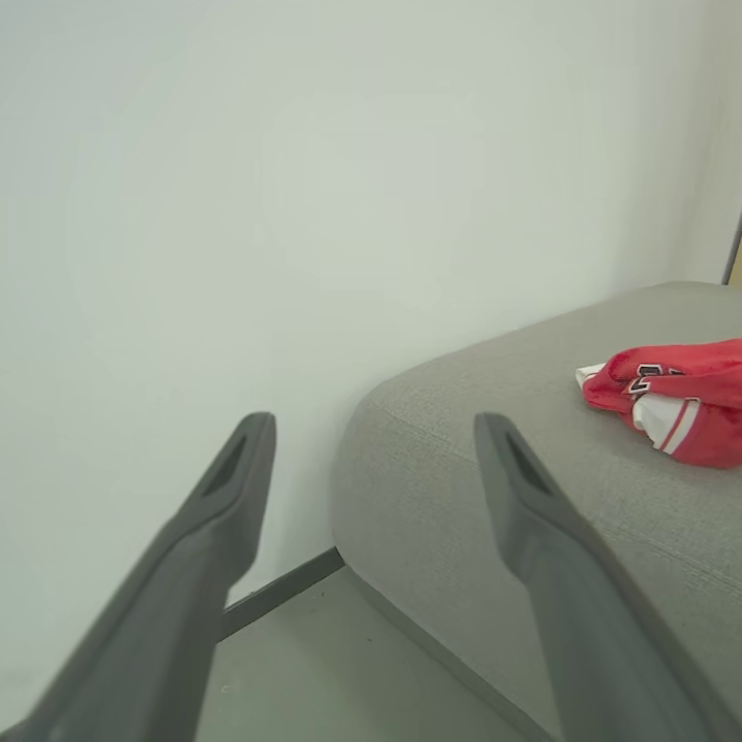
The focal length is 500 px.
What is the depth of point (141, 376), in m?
0.454
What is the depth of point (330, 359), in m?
0.603
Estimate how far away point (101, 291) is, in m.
0.407
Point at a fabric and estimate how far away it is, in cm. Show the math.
Position in the image: (703, 395)
Edges: (690, 344), (700, 464)
Size in pixels = sqrt((700 - 690)^2 + (464 - 344)^2) = 120 px
Physical size: about 9.9 cm
Distance from the camera = focal length * physical size / size in pixels = 500 * 9.9 / 120 = 41.2 cm
